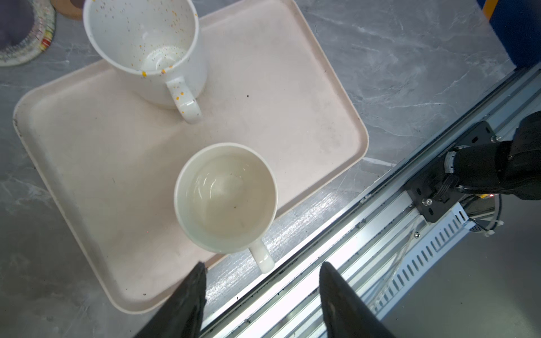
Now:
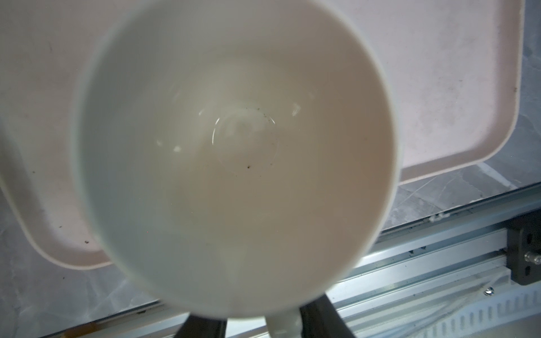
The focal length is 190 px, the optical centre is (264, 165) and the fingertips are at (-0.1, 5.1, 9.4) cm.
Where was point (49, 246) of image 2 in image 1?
[122, 303]
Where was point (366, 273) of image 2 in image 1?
[337, 250]
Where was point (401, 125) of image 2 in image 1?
[312, 154]
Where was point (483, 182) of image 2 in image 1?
[375, 168]
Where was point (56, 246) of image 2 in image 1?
[126, 302]
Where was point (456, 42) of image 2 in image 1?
[321, 107]
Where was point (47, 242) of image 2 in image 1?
[120, 301]
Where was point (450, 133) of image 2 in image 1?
[341, 149]
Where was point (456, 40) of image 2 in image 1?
[321, 106]
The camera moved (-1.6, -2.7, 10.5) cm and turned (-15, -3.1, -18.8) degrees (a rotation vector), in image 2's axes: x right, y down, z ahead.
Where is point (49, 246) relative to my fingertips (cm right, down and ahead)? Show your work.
Match in image 1: (122, 303)
Lens distortion: small
With the camera's turn undone = (122, 303) rotated by (15, 3.1, 18.8) degrees = (127, 194)
Shift in x = 127 - 49 = 78 px
Pixels from centre = 127 - 264 = -137 px
Depth = (focal length × move right - pixels from centre × move ahead) / shift = (190 × (-1.6) - (-137) × 10.5) / 78 = (-304 - (-1438.5)) / 78 = 1134.5 / 78 = 14.5 cm
Right of the camera ≈ -16.4 cm
Down from the camera ≈ 5.9 cm
Offset = (right, down, depth) - fingertips = (-16.4, 5.9, 14.5) - (-0.1, 5.1, 9.4) = (-16.3, 0.8, 5.1) cm
Would closing now pinch that exact spot? no
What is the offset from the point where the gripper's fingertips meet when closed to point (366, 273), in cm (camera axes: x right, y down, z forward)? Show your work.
Match in image 1: (337, 250)
Lens distortion: small
With the camera's turn undone = (337, 250) rotated by (15, 3.1, 18.8) degrees = (320, 216)
Shift in y = 216 - 273 = -57 px
Pixels from centre = 216 - 165 = 51 px
Depth = (focal length × move down - pixels from centre × move ahead) / shift = (190 × (-2.7) - 51 × 10.5) / (-57) = (-513 - 535.5) / (-57) = -1048.5 / (-57) = 18.4 cm
Right of the camera ≈ 10.0 cm
Down from the camera ≈ 9.8 cm
Offset = (right, down, depth) - fingertips = (10.0, 9.8, 18.4) - (-0.1, 5.1, 9.4) = (10.1, 4.7, 9.0) cm
Would closing now pinch that exact spot? no
